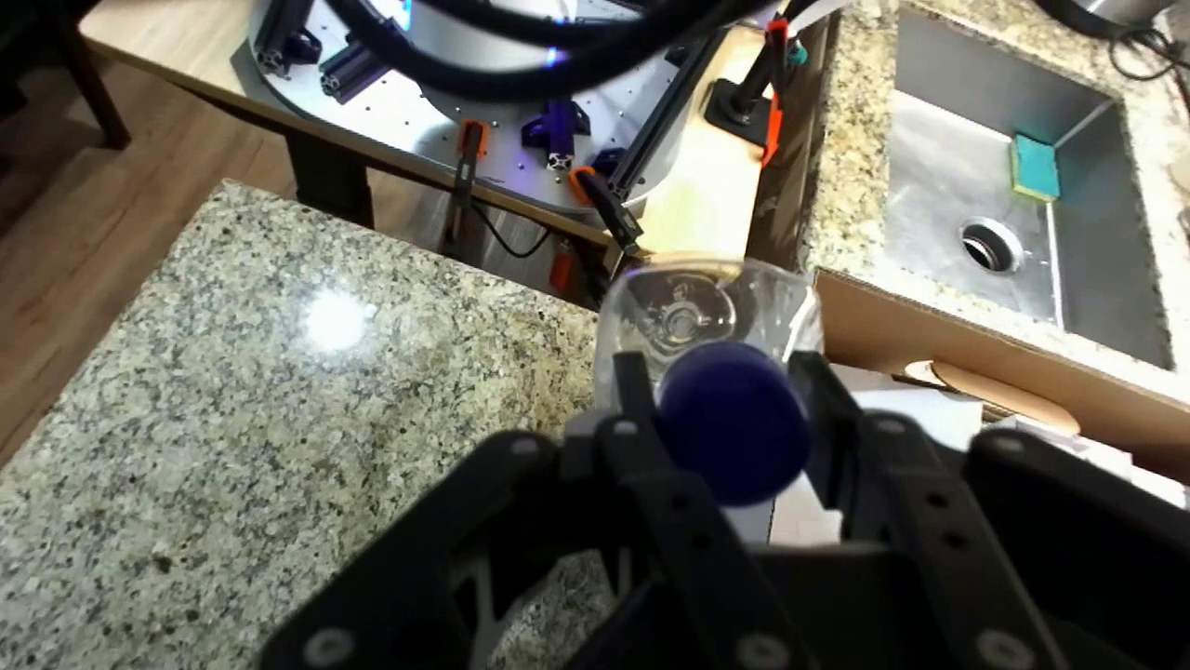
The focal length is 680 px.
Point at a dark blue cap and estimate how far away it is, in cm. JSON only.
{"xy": [733, 426], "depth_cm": 14.4}
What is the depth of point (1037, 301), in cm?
106.0
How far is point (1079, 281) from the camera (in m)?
1.046
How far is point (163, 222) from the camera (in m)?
1.496
